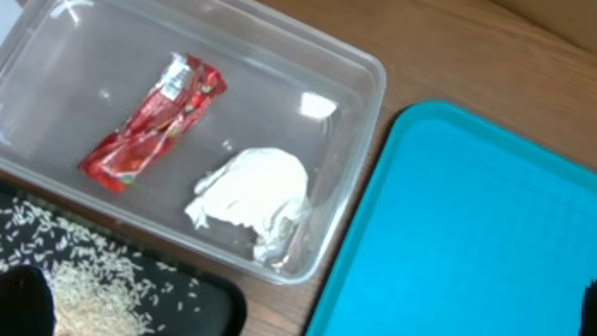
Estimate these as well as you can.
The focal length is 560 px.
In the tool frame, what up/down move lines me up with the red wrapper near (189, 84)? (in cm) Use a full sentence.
The up/down move of the end effector in its own frame that lines it up with the red wrapper near (189, 84) is 12.6 centimeters down.
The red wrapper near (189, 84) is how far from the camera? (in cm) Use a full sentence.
The camera is separated from the red wrapper by 47.9 centimeters.
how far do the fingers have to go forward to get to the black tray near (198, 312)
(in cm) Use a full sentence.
Along the gripper's pointing direction, the black tray lies ahead of the fingertips by 26.6 centimeters.
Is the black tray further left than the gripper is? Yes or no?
Yes.
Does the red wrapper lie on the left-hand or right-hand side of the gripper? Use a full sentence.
In this image, the red wrapper sits on the gripper's left.
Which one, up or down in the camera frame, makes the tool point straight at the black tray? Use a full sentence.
Going by the hand-eye camera, the hand must shift toward the black tray down.
